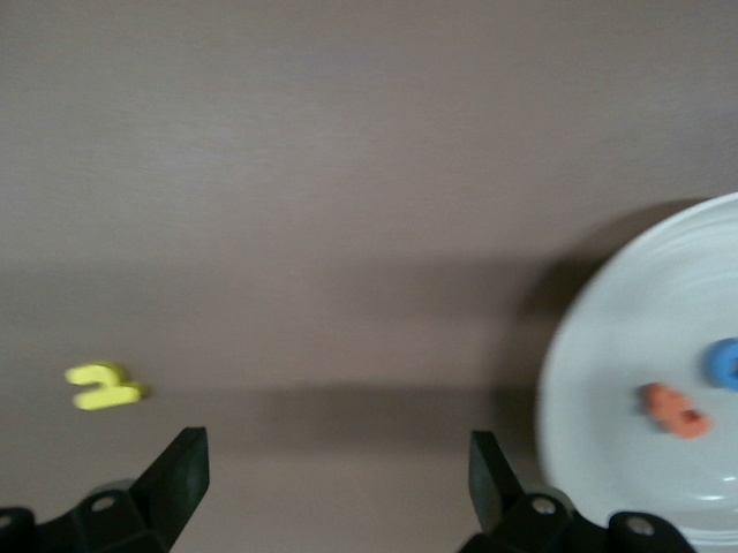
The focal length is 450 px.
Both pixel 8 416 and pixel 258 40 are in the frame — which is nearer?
pixel 258 40

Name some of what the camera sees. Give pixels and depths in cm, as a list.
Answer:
- beige plate (600,345): 21.6 cm

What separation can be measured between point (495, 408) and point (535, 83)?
160 mm

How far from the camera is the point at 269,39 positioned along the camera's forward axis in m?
0.212

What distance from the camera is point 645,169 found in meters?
0.208

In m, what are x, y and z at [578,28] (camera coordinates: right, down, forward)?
(0.094, -0.114, 0.202)

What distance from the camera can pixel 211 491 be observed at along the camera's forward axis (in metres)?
0.249

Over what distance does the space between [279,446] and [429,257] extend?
0.130m

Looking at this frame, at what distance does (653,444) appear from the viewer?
0.731ft

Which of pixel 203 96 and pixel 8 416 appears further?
pixel 8 416

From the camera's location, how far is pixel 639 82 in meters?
0.203

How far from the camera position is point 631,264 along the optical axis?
204mm

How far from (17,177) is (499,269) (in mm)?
252

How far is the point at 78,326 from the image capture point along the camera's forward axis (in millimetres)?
240

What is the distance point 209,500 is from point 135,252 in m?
0.144

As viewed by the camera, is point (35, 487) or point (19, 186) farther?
point (35, 487)

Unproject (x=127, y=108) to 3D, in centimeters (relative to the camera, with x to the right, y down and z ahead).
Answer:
(-12.2, -8.5, 22.1)

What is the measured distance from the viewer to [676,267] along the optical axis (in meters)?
0.208
